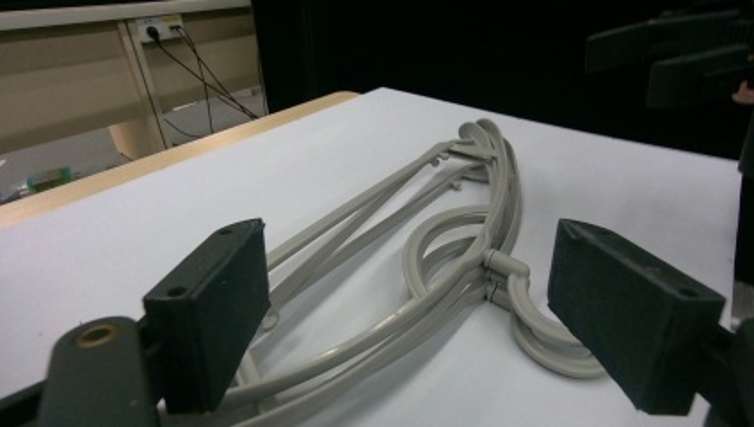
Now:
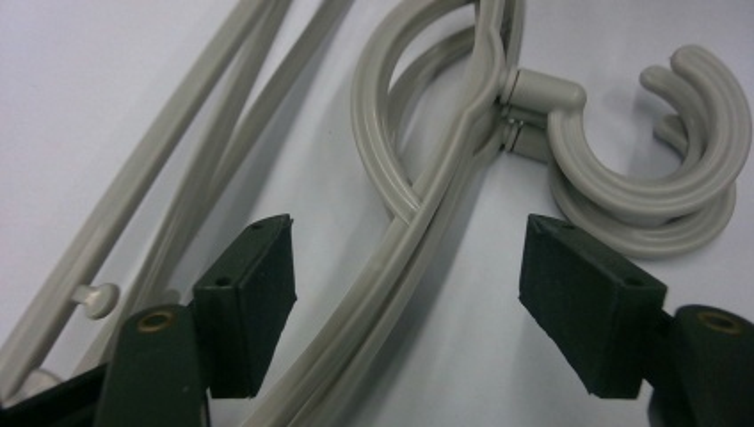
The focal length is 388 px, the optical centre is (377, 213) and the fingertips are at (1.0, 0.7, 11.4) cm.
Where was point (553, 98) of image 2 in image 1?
[511, 267]
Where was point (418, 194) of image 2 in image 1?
[428, 289]
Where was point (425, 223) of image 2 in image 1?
[428, 307]
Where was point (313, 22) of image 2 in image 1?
[393, 215]
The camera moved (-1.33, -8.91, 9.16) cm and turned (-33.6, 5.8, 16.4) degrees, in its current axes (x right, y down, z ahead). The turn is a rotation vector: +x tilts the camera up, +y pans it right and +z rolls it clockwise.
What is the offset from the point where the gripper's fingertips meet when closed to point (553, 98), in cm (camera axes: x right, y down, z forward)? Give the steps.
In image 1: (511, 267)
Lens distortion: small
Corrected for the turn = (511, 267) rotated by (33.6, -5.8, -16.4) degrees = (457, -9)
Parallax in y = -9 - 98 = -107 px
Pixels from centre = -9 - 213 = -222 px
Depth = (focal length * move down - pixels from centre * move ahead) / parallax = (388 * (-8.91) - (-222) * 9.16) / (-107) = (-3457.08 - (-2033.52)) / (-107) = -1423.56 / (-107) = 13.3 cm
Right of the camera = (x - centre x) * depth / focal length = (553 - 377) * 13.3 / 388 = 6.0 cm
Down from the camera = (y - centre y) * depth / focal length = (98 - 213) * 13.3 / 388 = -3.9 cm
From the fingertips = (right, down, depth) - fingertips = (6.0, -3.9, 13.3) - (1.0, 0.7, 11.4) = (5.0, -4.6, 1.9) cm
Would the fingertips close on that exact spot? no
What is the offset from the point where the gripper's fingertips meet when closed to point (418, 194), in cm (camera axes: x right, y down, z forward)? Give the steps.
In image 1: (428, 289)
Lens distortion: small
Corrected for the turn = (428, 289) rotated by (33.6, -5.8, -16.4) degrees = (376, 42)
Parallax in y = 42 - 194 = -152 px
Pixels from centre = 42 - 213 = -171 px
Depth = (focal length * move down - pixels from centre * move ahead) / parallax = (388 * (-8.91) - (-171) * 9.16) / (-152) = (-3457.08 - (-1566.36)) / (-152) = -1890.72 / (-152) = 12.4 cm
Right of the camera = (x - centre x) * depth / focal length = (418 - 377) * 12.4 / 388 = 1.3 cm
Down from the camera = (y - centre y) * depth / focal length = (194 - 213) * 12.4 / 388 = -0.6 cm
From the fingertips = (right, down, depth) - fingertips = (1.3, -0.6, 12.4) - (1.0, 0.7, 11.4) = (0.3, -1.3, 1.0) cm
Would the fingertips close on that exact spot? maybe
